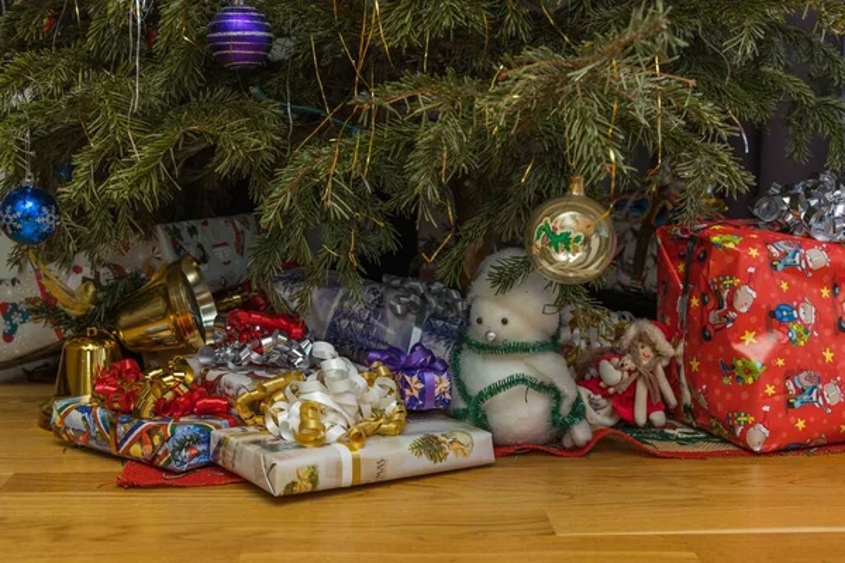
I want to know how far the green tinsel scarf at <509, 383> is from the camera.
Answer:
Looks like 1.57m.
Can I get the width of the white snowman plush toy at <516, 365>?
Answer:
Somewhere near 0.10m.
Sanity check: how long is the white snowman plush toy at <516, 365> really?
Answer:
About 0.19m, I think.
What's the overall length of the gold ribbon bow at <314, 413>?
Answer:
It comes to about 0.16m.
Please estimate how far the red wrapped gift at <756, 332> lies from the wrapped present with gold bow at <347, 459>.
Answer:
approx 0.42m
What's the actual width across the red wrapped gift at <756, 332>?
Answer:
I'd estimate 0.23m.
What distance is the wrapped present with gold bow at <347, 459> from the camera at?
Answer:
Somewhere near 1.47m.
